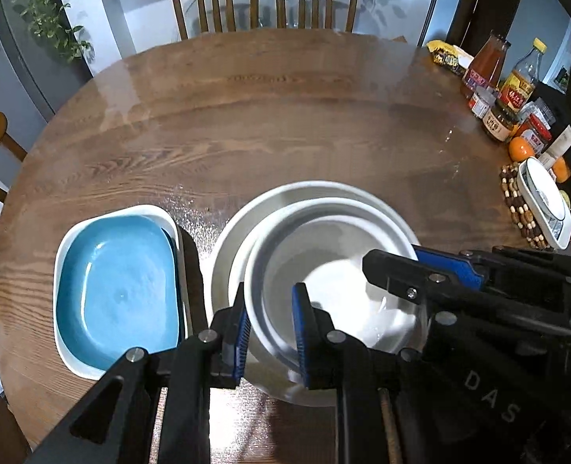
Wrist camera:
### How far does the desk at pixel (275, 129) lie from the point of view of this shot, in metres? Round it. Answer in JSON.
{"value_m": 0.26}

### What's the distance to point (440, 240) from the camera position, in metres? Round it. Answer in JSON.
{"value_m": 0.21}

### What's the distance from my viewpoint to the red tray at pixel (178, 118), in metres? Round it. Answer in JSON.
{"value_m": null}

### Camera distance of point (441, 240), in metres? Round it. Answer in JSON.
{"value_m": 0.21}

